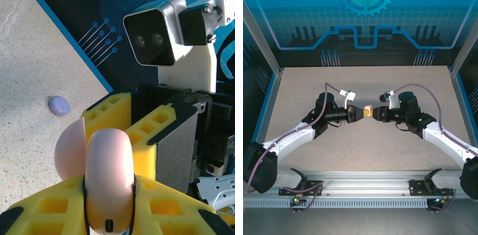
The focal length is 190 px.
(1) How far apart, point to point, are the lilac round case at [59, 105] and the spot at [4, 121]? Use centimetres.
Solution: 12.4
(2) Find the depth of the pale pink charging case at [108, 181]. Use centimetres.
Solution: 7.0
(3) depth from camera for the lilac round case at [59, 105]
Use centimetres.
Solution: 41.7
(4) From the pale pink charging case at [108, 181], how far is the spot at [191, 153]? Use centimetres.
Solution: 7.0
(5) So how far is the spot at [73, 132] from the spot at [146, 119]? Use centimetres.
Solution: 4.6
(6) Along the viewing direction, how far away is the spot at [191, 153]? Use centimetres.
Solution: 12.0
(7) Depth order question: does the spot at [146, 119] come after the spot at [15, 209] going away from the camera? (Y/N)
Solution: Y
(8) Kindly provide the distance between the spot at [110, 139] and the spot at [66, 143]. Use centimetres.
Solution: 4.1
